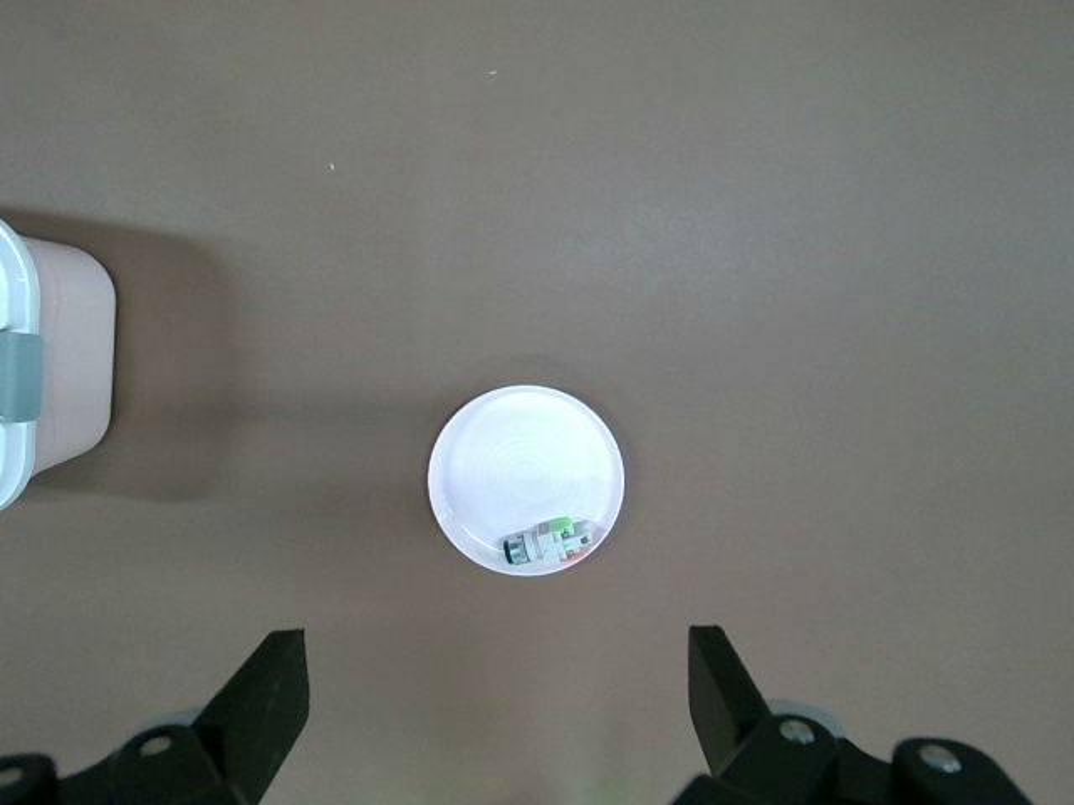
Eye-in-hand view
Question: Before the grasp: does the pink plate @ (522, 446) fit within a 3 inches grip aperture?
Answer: No

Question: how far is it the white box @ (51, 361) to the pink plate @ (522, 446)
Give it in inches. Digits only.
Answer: 15.4

